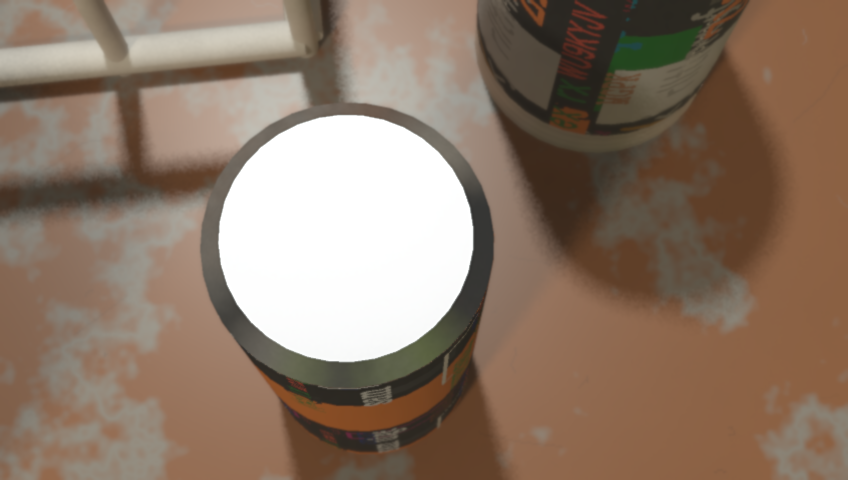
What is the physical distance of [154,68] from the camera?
0.389 m

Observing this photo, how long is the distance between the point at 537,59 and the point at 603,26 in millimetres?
37

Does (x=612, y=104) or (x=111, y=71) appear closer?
(x=612, y=104)

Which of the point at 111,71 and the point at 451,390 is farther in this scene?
the point at 111,71

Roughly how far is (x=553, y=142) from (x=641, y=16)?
0.094 m

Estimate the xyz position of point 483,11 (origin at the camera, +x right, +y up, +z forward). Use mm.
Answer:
(15, 59, 360)

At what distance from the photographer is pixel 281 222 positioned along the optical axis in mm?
248

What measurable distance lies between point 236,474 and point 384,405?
10.9cm

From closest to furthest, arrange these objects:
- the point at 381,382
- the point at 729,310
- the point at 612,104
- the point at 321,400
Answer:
the point at 381,382
the point at 321,400
the point at 612,104
the point at 729,310

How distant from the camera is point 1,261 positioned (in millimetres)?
383

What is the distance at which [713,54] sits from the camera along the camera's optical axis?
34.5 centimetres

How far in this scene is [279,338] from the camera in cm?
24.3

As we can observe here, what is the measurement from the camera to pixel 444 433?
1.222 feet

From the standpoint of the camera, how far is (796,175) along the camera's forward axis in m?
0.390

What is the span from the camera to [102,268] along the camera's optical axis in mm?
383

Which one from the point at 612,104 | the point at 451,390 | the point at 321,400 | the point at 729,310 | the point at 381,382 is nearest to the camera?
the point at 381,382

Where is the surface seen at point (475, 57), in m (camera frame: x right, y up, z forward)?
(0.015, 0.052, 0.398)

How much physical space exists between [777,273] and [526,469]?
88 mm

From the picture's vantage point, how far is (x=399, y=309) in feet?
0.801

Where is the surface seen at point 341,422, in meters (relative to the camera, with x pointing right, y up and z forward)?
(-0.018, -0.039, 0.298)

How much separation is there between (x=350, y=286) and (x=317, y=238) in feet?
0.035

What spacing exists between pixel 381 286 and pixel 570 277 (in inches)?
5.74
